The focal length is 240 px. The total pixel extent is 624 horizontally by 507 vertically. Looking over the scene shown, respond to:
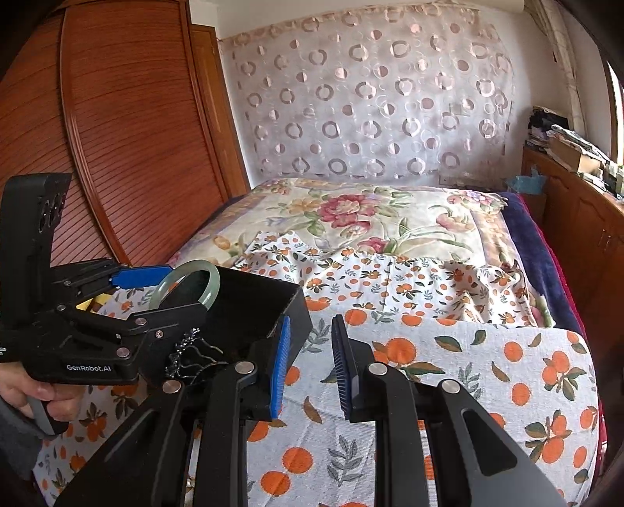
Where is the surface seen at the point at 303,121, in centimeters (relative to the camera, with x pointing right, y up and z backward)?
(-6.1, 116.2, -172.8)

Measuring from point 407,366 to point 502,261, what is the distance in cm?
67.9

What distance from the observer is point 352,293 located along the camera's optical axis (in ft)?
1.997

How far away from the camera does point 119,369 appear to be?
7.7 cm

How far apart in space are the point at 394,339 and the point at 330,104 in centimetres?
190.0

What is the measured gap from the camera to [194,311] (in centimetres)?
14.0

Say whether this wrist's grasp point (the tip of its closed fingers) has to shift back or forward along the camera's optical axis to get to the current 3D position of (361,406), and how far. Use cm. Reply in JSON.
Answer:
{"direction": "back", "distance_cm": 6.2}

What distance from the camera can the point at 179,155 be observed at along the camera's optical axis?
36.29 inches

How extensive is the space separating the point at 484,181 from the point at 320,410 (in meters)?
2.028

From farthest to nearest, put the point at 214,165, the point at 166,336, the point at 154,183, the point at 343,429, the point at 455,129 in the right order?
the point at 455,129, the point at 214,165, the point at 154,183, the point at 343,429, the point at 166,336

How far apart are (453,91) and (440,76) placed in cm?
13.8

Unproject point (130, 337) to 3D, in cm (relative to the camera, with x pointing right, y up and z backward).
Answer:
(-9.4, -3.9, -9.4)

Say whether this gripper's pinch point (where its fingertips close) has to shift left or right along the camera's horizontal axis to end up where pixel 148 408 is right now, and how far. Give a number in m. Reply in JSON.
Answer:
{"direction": "left", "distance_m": 0.051}

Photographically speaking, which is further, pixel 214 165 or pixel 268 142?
pixel 268 142

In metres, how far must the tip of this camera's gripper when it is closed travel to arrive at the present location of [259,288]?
0.088

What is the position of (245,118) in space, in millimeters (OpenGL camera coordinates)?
(-596, 1317, -1843)

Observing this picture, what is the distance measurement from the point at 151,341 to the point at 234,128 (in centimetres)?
231.4

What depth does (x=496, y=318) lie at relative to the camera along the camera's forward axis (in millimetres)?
425

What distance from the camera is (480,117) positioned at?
1.179 metres

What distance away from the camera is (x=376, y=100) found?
1.444 meters

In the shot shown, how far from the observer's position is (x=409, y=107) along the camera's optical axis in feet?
4.550

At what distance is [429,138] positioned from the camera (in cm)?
147.9

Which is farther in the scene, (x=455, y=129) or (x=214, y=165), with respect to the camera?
(x=455, y=129)

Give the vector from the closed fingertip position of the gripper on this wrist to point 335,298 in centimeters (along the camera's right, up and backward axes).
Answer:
(6.2, -5.3, -47.8)

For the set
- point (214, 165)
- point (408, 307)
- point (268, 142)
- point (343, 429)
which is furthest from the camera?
point (268, 142)

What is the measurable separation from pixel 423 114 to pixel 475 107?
43.2cm
